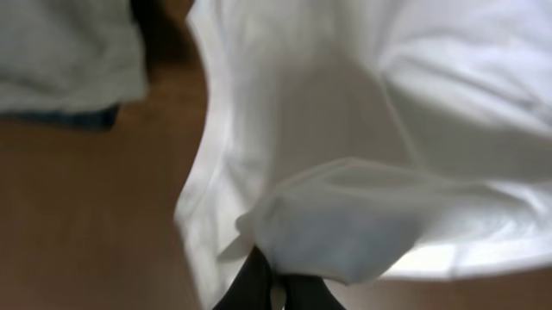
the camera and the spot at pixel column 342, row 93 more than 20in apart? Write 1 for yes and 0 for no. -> 0
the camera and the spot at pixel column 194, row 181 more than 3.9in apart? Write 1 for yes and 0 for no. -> 1
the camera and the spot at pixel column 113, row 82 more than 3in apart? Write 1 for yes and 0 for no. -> 1
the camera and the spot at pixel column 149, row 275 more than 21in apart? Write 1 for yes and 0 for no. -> 0
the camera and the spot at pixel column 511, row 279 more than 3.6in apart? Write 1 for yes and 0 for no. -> 1
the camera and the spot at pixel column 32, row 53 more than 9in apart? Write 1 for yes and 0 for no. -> 0
